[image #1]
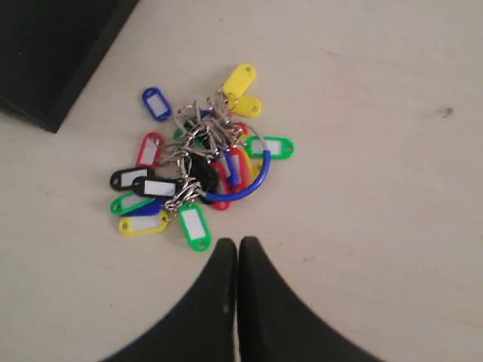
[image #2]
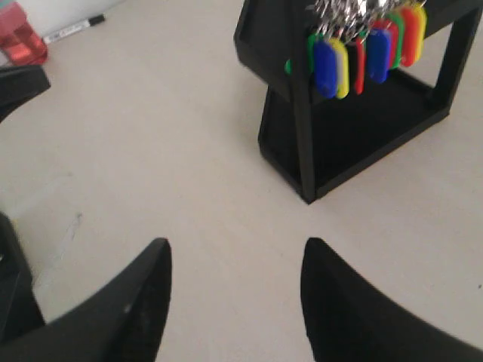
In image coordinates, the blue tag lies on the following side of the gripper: right.
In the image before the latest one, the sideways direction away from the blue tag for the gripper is right.
